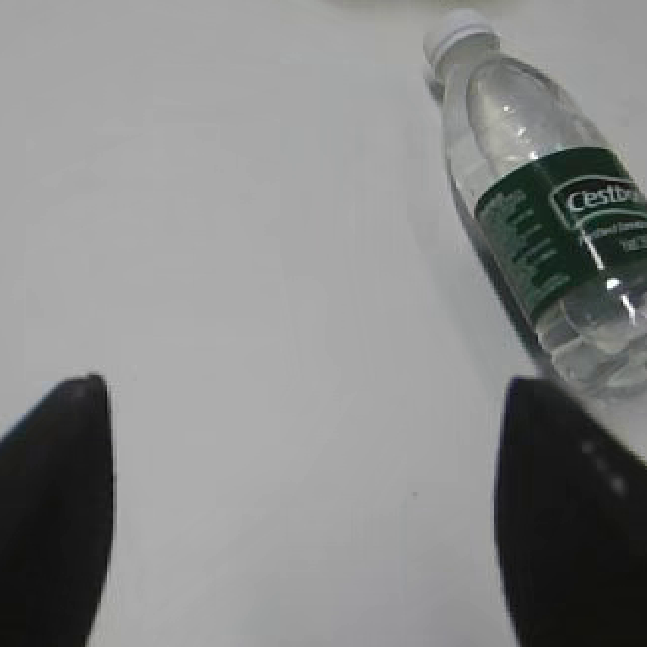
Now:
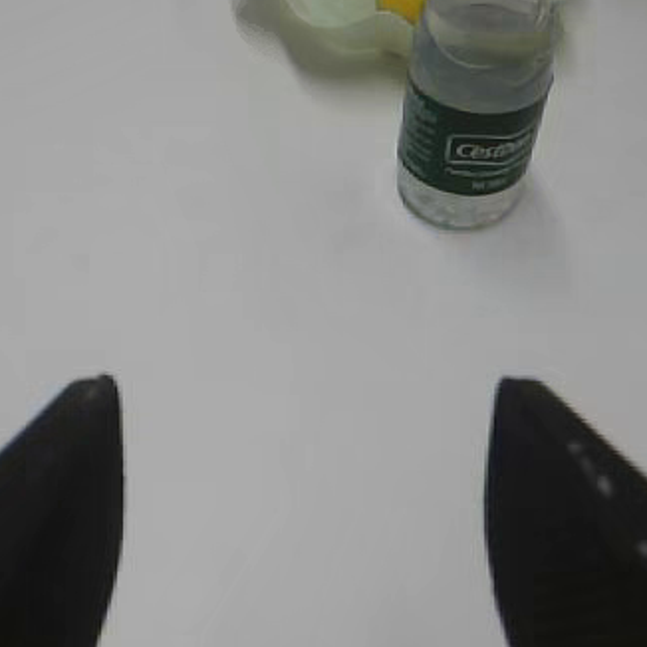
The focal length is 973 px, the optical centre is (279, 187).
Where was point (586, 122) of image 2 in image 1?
[615, 16]
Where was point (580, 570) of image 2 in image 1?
on the gripper
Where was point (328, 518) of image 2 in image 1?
[344, 446]
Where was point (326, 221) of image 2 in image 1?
[338, 135]
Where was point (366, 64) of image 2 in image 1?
out of view
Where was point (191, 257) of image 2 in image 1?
[198, 178]
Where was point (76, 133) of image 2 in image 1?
[75, 50]
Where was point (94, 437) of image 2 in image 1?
on the gripper
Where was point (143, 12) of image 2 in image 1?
out of view
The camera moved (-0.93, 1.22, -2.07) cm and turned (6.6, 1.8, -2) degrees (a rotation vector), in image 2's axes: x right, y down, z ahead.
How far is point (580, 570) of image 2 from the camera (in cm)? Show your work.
In image 1: it moves with the camera, so can't triangulate
Depth ≈ 8.7 cm
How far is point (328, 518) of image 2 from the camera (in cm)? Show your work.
In image 1: (344, 446)
Lens distortion: small
Corrected for the turn = (344, 446) rotated by (-6.6, -1.8, 2) degrees = (304, 572)
Shift in y = 572 - 518 = 54 px
Pixels from centre = 572 - 187 = 385 px
Depth = (focal length * move down - pixels from centre * move ahead) / shift = (973 * 1.22 - 385 * (-2.07)) / 54 = (1187.06 - (-796.95)) / 54 = 1984.01 / 54 = 36.7 cm
